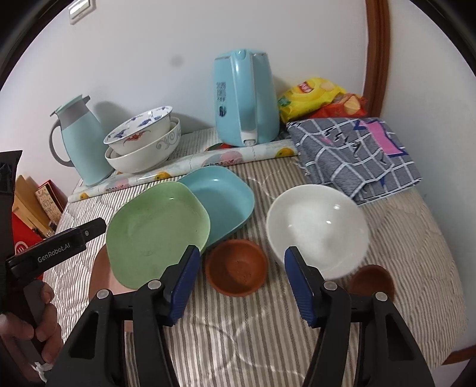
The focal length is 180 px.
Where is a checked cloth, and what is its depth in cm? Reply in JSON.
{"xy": [357, 154], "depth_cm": 28.8}
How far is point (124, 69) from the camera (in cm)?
30.4
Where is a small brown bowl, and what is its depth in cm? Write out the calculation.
Pixel: (236, 268)
Edges: (204, 269), (268, 266)
Span in pixels = √((268 − 204)² + (269 − 266)²) = 64 px
Real span ≈ 7.2 cm
Depth = focal length × real span / span in pixels = 180 × 7.2 / 64 = 20.2 cm
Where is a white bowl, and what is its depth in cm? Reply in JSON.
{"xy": [318, 226], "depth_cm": 22.5}
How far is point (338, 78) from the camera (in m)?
0.402
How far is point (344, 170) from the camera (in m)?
0.238
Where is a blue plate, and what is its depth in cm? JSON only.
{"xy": [220, 196], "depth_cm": 29.9}
